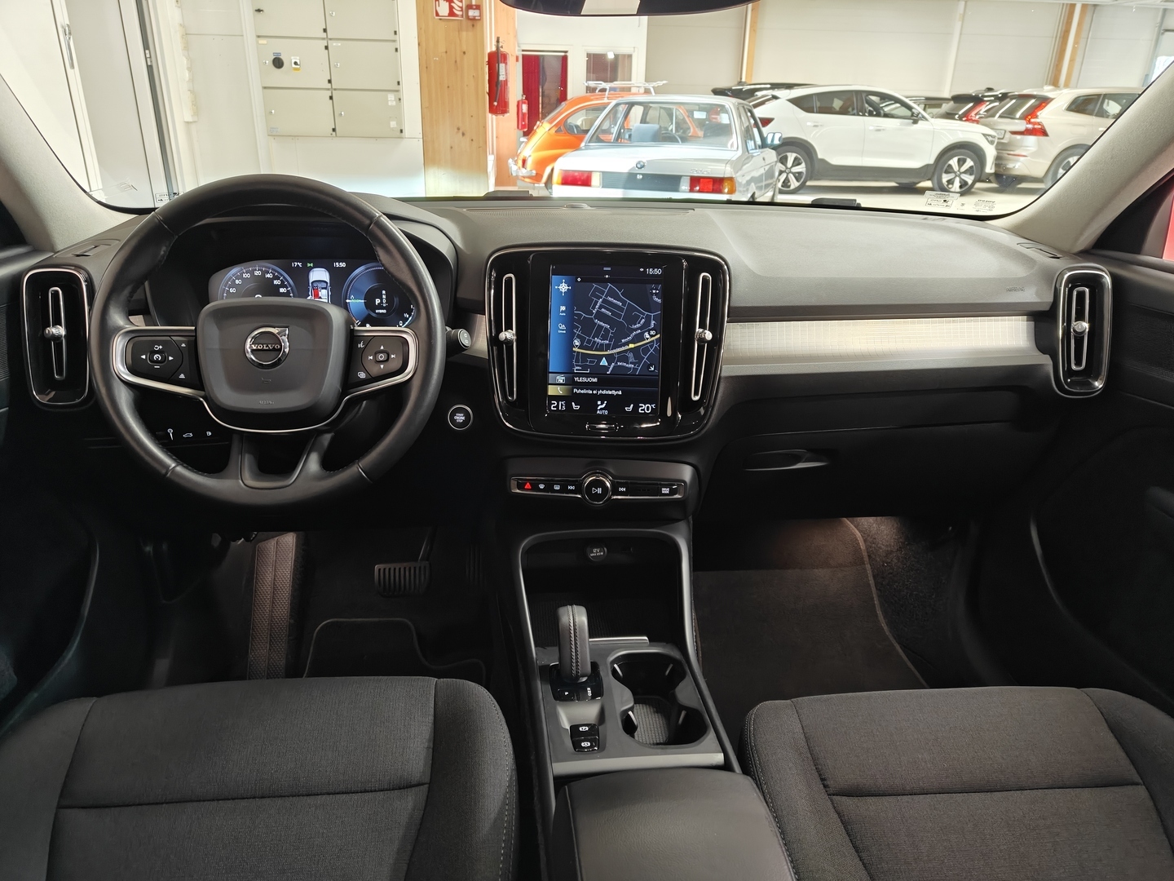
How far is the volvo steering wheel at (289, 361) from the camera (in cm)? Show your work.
Endpoints: (90, 339), (445, 339)
Real span ≈ 38.7 cm
Span in the image = 445 - 90 = 355 px
Focal length ≈ 810 px
Distance from the camera = focal length * real span / span in the image = 810 * 38.7 / 355 = 88.3 cm
